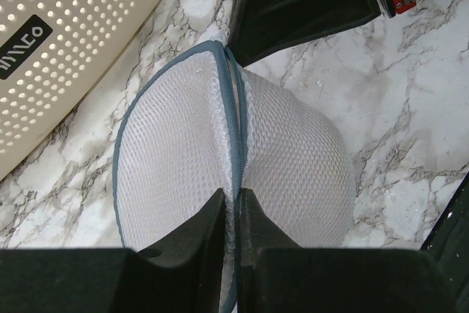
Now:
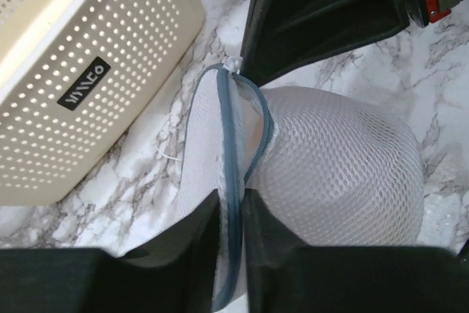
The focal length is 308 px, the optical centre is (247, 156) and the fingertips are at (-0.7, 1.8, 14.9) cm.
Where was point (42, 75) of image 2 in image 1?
out of view
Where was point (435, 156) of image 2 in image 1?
[406, 142]
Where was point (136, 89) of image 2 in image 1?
[85, 60]
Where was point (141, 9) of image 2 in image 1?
out of view
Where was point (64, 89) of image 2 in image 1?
out of view
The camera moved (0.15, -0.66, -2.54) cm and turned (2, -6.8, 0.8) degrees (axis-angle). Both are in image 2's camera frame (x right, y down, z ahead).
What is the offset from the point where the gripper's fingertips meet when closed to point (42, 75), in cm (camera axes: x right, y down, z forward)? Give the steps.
Match in image 1: out of view, so can't triangulate
Depth: about 25.2 cm
Right of the camera: about -17.1 cm
Down from the camera: about -6.8 cm
From the fingertips = (right, down, depth) - fingertips = (-17.1, -6.8, 25.2) - (-0.7, 1.8, 14.9) = (-16.4, -8.6, 10.3) cm
If I closed now, would that point be between the fingertips? no
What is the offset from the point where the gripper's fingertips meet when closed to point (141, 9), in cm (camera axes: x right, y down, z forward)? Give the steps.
Match in image 1: out of view, so can't triangulate
Depth: about 29.2 cm
Right of the camera: about -10.2 cm
Down from the camera: about -14.1 cm
From the fingertips = (right, down, depth) - fingertips = (-10.2, -14.1, 29.2) - (-0.7, 1.8, 14.9) = (-9.5, -15.9, 14.3) cm
If I closed now, would that point be between the fingertips? no
